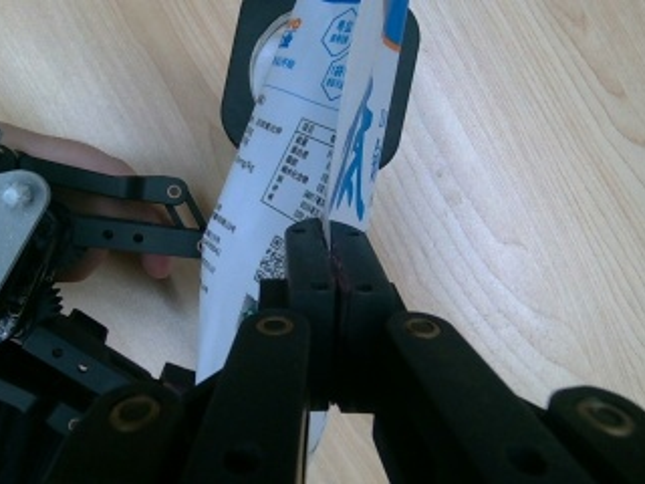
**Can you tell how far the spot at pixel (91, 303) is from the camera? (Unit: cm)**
24.6 centimetres

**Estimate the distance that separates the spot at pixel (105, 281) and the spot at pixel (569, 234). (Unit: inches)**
11.0 inches

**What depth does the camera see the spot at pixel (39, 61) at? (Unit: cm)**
23.7 centimetres

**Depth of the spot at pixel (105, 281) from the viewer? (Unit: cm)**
24.7 centimetres

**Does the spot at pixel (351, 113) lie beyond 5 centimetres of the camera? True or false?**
True

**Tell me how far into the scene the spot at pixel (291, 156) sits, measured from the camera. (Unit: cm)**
12.8 centimetres

